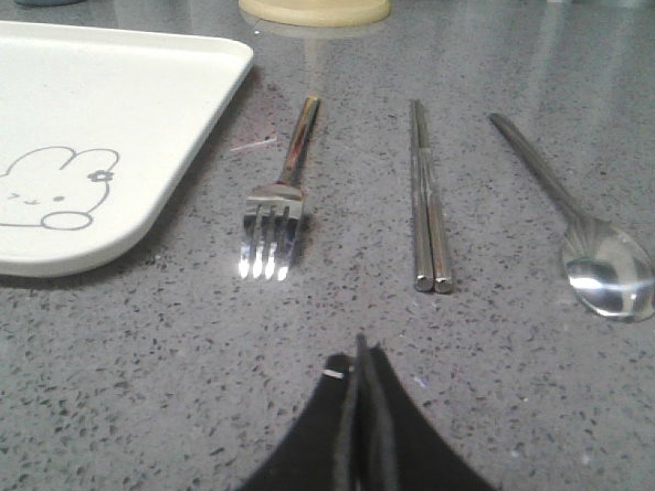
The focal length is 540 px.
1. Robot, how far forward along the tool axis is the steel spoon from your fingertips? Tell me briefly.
Around 0.105 m forward.
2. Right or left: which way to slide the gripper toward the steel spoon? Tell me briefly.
Right, as far as I can tell.
